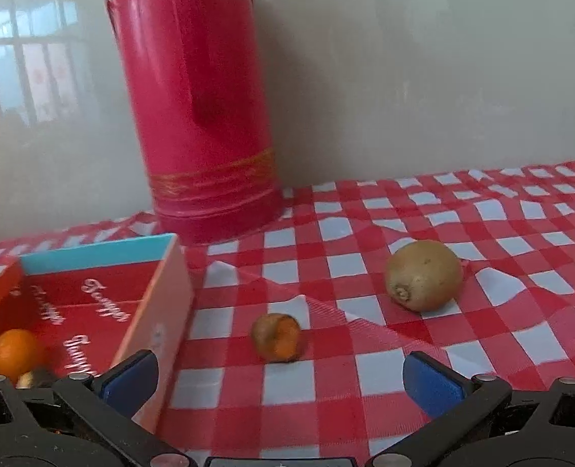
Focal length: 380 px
[request] Which of the two, point (x=348, y=311) or point (x=211, y=138), is further from the camera? Format: JSON
[reply] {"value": "point (x=211, y=138)"}
[request] Which of the two, point (x=567, y=299) or point (x=473, y=389), is further from the camera? Format: JSON
[reply] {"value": "point (x=567, y=299)"}
[request] Which of the two, point (x=34, y=323) or point (x=527, y=376), is further from the camera? Format: JSON
[reply] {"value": "point (x=34, y=323)"}
[request] How far from point (x=196, y=8) is point (x=211, y=138), in inches? Format: JSON
[reply] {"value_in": 4.8}
[request] what's the real distance point (x=567, y=299) to point (x=348, y=311)
Use inches. Format: JSON
[reply] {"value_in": 6.8}
[request] What's the distance to point (x=196, y=8) from the camera position, in inches? Format: JSON
[reply] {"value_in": 10.7}
[request] If you measured straight from point (x=527, y=376) to point (x=34, y=323) with a ruler, what would you get, in inches? Format: JSON
[reply] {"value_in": 15.2}
